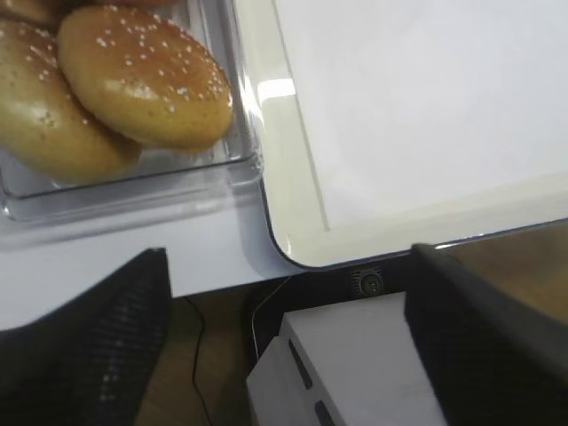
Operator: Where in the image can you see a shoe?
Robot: I can't find the shoe in this picture.
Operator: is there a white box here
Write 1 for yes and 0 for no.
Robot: 1
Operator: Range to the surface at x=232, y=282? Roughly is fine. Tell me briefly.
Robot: I'd estimate 11in.
